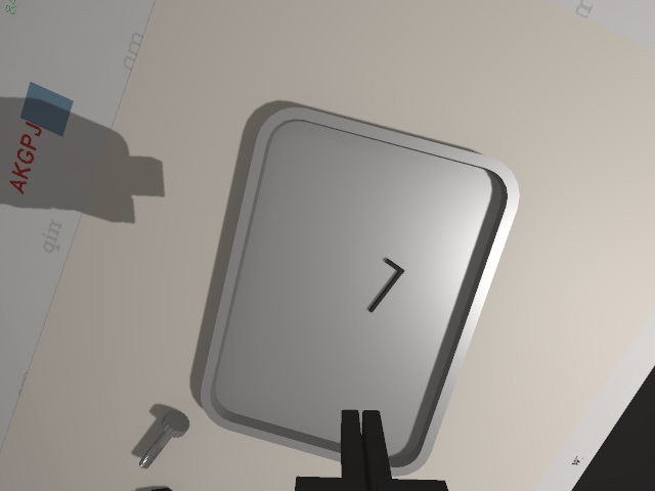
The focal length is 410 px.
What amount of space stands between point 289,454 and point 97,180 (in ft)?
0.77

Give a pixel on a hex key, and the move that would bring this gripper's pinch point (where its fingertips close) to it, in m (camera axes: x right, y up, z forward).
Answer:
[389,285], offset (0.030, 0.030, 0.140)

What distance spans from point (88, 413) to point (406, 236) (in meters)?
0.27

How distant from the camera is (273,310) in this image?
0.918 feet

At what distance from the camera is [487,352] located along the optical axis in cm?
27.7

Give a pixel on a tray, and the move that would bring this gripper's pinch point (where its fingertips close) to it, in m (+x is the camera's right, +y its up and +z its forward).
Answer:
(335,271), offset (-0.005, 0.039, 0.144)

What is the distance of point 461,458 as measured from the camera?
29.2cm

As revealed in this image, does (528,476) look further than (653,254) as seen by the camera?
Yes

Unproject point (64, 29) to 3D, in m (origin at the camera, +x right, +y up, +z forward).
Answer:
(-0.166, 0.137, 0.261)

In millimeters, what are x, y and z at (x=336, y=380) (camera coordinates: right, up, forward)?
(6, -93, 285)

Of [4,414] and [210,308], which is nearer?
[210,308]

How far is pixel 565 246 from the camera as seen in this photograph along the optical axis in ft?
0.86

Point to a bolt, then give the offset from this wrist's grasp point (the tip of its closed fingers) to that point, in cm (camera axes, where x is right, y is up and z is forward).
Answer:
(171,428), offset (-11.7, -7.0, 15.6)

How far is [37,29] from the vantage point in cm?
26.2

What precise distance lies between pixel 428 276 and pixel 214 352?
0.15 m

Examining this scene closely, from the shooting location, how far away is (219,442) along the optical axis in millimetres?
304

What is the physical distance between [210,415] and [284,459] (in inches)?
2.56

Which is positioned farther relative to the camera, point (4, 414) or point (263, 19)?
point (4, 414)

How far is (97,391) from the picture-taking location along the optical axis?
30.4cm

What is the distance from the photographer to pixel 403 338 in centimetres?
27.6
